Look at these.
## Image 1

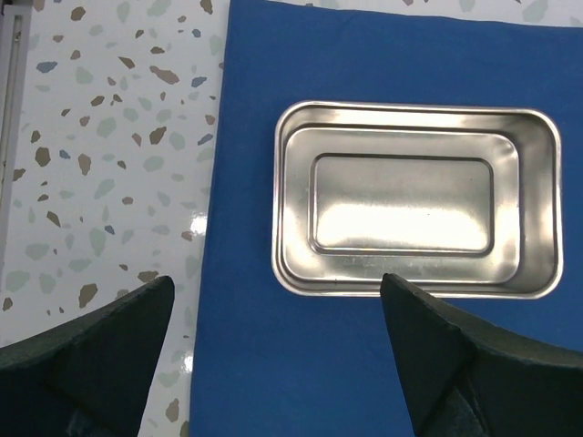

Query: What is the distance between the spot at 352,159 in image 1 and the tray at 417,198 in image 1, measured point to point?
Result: roughly 7.2 cm
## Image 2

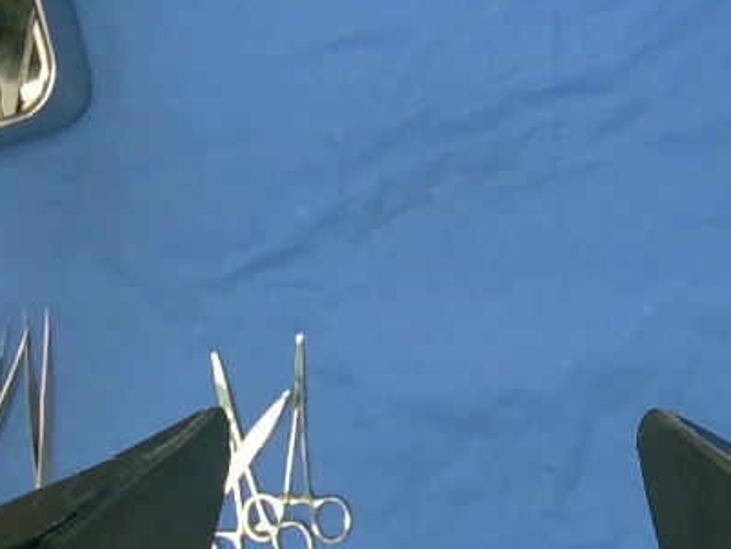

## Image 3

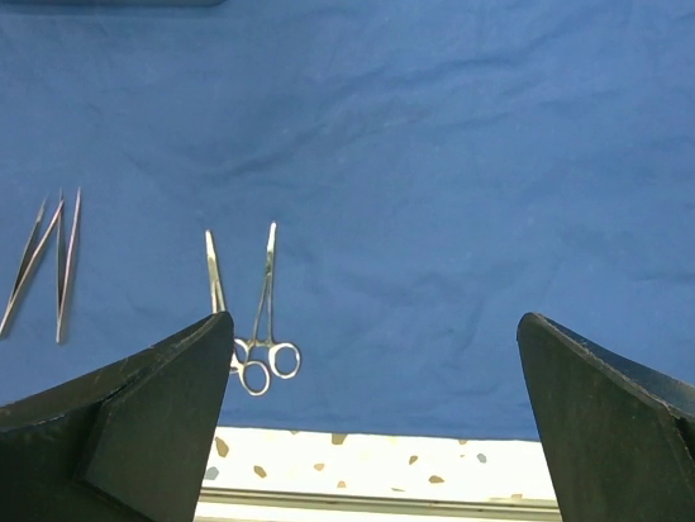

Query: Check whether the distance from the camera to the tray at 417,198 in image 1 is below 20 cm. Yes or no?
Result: no
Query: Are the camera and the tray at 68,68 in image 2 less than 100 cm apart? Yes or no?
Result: yes
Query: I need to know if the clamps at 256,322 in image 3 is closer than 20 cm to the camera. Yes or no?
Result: no
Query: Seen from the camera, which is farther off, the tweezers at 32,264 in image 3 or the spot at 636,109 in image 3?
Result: The tweezers at 32,264 in image 3 sits farther back.
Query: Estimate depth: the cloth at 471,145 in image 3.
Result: 38.6 cm, roughly.
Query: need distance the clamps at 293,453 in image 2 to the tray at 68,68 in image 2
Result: Roughly 26.9 cm.
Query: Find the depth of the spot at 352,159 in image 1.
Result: Close to 33.4 cm.
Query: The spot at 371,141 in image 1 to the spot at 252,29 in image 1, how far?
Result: Looks like 15.7 cm.
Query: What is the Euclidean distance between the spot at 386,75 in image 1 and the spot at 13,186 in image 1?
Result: It comes to 37.3 cm.
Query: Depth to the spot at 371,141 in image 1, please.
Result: 33.5 cm from the camera.
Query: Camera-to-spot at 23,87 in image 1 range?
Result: Roughly 34.3 cm from the viewpoint.
